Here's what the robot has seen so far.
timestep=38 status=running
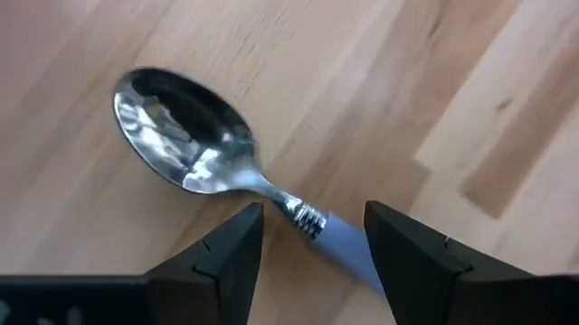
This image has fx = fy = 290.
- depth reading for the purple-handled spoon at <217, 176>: 10.3 centimetres
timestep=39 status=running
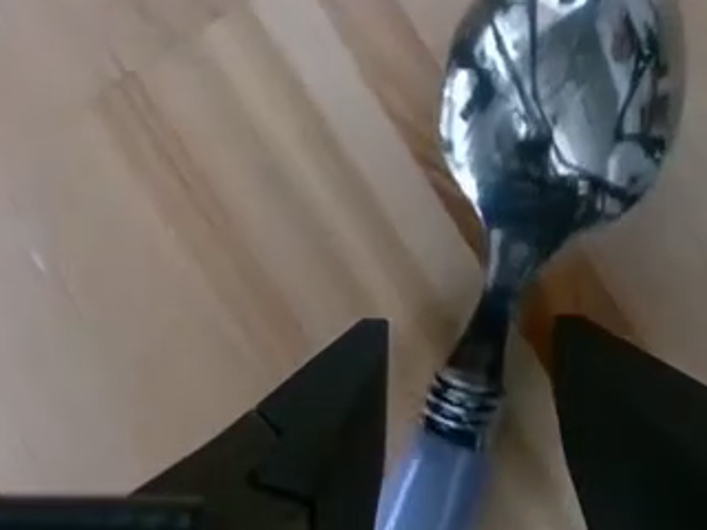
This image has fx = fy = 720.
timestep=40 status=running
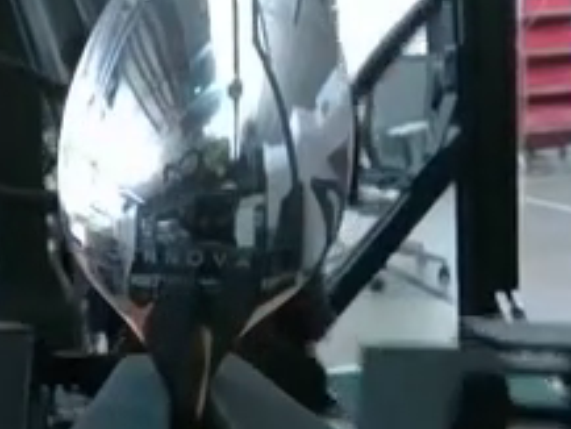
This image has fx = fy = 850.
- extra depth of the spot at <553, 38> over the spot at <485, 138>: 512.2 centimetres
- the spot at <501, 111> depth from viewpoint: 65.6 centimetres
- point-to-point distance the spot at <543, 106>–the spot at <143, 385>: 598.8 centimetres
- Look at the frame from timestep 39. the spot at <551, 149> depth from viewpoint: 9.7 centimetres
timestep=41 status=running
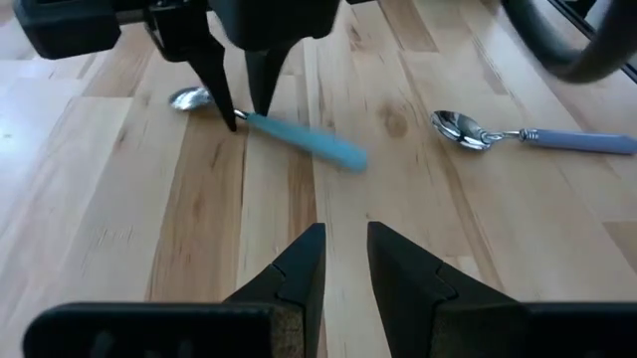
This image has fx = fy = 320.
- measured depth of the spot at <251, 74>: 21.3 centimetres
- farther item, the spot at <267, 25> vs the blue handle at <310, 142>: the blue handle at <310, 142>
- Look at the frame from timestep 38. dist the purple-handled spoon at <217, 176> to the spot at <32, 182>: 6.8 centimetres
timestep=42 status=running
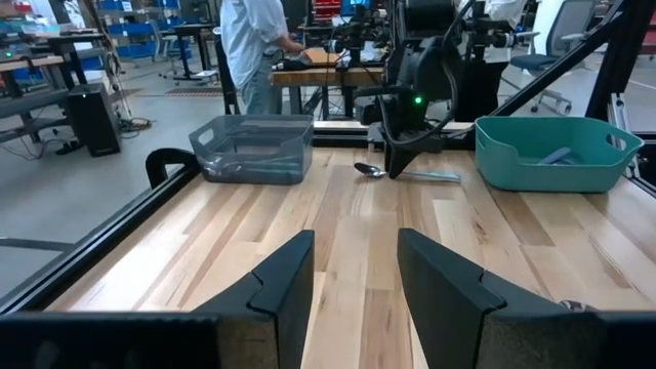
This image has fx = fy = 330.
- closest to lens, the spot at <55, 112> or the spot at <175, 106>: the spot at <55, 112>
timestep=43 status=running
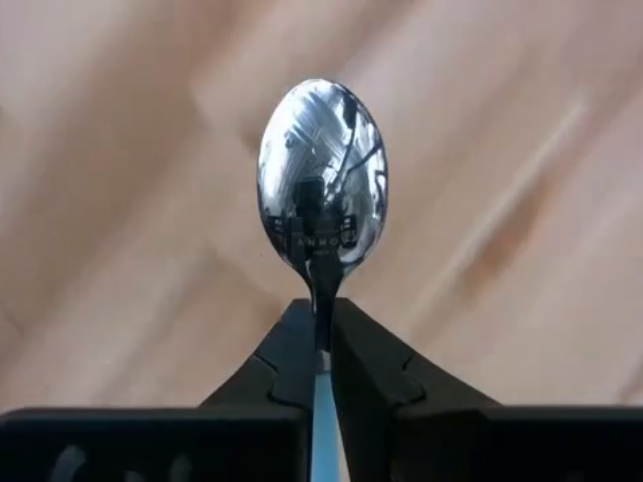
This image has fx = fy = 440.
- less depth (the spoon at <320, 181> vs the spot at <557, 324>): the spoon at <320, 181>
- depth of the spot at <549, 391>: 20.6 centimetres
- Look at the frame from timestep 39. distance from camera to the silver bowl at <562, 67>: 9.6 centimetres
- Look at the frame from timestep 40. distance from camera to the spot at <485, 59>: 64.8 centimetres
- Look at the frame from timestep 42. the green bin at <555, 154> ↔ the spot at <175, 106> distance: 494.2 centimetres
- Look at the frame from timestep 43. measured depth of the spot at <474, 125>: 18.7 centimetres
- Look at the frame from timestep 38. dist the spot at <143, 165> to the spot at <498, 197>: 14.0 centimetres
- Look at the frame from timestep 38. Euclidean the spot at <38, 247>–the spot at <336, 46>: 13.3 centimetres
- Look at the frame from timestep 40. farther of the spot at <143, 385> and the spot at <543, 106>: the spot at <543, 106>
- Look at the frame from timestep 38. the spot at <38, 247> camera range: 10.4 centimetres
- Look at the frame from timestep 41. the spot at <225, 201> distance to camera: 19.3 centimetres
